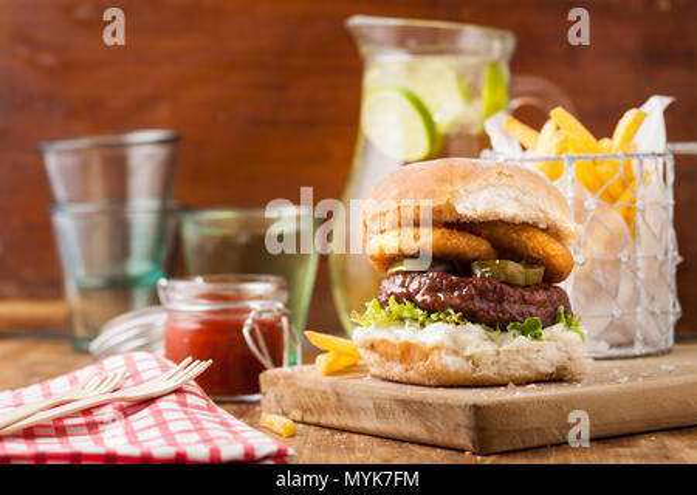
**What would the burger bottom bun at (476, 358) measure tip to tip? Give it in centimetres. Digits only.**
11.0

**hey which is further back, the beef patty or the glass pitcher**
glass pitcher

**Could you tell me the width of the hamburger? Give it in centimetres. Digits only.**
11.6

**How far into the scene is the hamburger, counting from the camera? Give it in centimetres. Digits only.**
73.2

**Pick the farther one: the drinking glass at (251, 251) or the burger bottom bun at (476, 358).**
drinking glass

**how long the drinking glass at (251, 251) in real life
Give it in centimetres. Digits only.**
9.5

